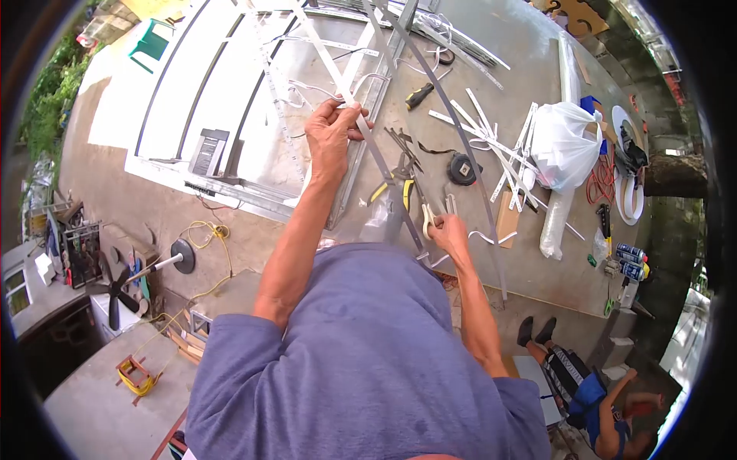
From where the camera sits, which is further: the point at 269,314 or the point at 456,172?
the point at 456,172

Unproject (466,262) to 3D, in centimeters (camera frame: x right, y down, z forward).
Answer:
(20.5, 5.1, 43.6)

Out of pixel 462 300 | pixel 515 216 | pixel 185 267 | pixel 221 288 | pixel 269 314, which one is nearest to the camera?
pixel 269 314

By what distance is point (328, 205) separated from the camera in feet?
1.18

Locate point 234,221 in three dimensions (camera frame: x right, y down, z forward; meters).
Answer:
(-0.833, -0.101, 1.370)

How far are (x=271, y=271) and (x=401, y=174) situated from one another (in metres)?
0.39

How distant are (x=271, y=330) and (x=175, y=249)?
1.71 m

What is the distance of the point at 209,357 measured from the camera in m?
0.20

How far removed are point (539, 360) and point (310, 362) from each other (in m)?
1.73

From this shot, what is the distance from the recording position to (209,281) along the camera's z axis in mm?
1387

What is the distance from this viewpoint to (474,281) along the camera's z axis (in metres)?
0.42

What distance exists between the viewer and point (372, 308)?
30.7 centimetres

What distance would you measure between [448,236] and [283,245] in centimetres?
32.5

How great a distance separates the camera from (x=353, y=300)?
1.063ft

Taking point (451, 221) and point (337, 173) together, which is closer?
point (337, 173)

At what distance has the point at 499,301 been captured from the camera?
4.531ft

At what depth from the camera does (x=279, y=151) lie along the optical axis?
1.824 feet

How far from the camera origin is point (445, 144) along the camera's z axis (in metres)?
0.56

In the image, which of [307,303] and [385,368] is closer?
[385,368]

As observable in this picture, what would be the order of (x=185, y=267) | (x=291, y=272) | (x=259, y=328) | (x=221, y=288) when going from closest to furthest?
(x=259, y=328) < (x=291, y=272) < (x=221, y=288) < (x=185, y=267)

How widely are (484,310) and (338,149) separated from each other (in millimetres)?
391

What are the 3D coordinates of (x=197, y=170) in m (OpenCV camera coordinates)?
(-0.451, -0.183, 0.508)

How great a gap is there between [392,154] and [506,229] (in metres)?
0.38
